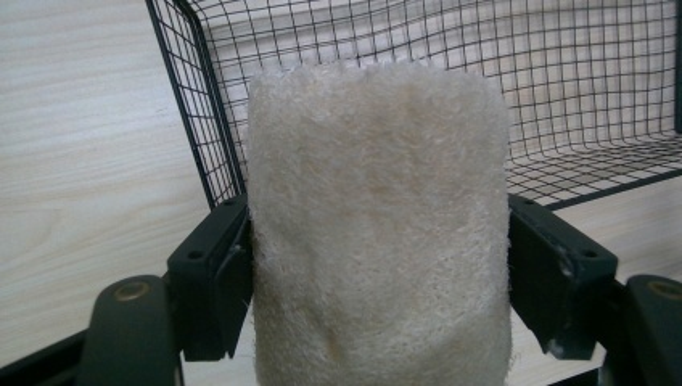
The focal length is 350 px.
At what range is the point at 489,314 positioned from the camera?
0.074 meters

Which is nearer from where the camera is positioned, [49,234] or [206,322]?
[206,322]

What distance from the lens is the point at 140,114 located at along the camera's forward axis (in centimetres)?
21.8

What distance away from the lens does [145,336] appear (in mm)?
53

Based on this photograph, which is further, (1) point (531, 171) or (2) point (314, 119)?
(1) point (531, 171)

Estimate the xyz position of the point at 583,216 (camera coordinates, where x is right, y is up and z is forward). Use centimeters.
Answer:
(20.7, -2.0, 29.4)

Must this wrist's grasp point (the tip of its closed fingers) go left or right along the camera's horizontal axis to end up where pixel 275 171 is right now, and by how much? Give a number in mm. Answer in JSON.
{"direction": "left", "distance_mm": 24}

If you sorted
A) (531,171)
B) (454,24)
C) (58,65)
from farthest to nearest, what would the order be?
(531,171), (454,24), (58,65)

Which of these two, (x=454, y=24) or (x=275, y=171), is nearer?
(x=275, y=171)

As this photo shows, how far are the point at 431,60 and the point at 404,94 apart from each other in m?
0.211

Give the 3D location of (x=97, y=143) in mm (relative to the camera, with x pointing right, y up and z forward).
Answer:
(-152, 30, 216)

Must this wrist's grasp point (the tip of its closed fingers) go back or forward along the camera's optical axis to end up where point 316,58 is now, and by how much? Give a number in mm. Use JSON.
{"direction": "forward", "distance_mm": 123}

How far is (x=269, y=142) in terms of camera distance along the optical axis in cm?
7.0

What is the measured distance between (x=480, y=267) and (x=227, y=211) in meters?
0.059

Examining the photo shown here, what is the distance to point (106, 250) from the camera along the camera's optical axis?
8.97 inches

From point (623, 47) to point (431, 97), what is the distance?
0.314 metres

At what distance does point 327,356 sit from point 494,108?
0.198 feet

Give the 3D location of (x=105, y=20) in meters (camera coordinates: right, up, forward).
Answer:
(-0.139, 0.103, 0.206)

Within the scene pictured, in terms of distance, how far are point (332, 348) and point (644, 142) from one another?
13.81 inches

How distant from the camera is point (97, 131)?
215 millimetres

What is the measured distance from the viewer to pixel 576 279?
0.216ft

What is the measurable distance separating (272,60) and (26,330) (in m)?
0.240

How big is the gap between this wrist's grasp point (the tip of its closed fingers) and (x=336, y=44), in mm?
164

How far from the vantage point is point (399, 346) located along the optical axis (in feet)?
0.223

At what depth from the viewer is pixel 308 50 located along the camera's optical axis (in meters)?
0.233

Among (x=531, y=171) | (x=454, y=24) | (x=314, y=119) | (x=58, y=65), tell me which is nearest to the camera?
(x=314, y=119)

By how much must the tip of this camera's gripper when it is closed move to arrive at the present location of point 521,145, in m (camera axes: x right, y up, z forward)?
(0.133, 0.044, 0.161)
